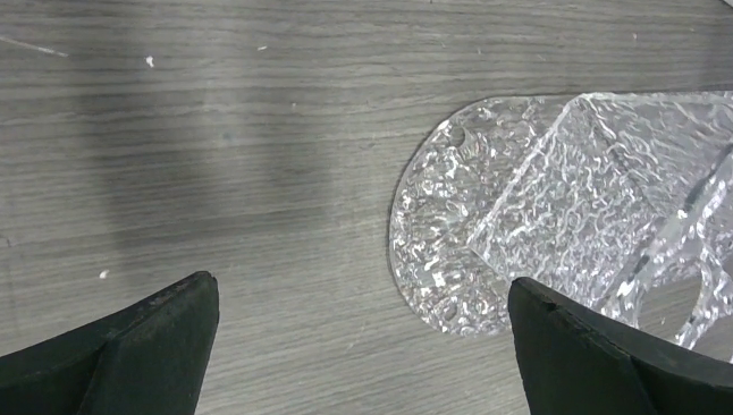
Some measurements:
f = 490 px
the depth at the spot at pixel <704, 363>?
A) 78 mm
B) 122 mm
A
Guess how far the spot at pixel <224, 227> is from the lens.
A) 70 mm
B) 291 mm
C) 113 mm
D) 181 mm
D
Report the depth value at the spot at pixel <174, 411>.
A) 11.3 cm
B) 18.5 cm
A
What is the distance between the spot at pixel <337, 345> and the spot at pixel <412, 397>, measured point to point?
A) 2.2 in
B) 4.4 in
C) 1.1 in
A
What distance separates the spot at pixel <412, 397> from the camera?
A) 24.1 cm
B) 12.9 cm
A
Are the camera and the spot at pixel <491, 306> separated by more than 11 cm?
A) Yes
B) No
A
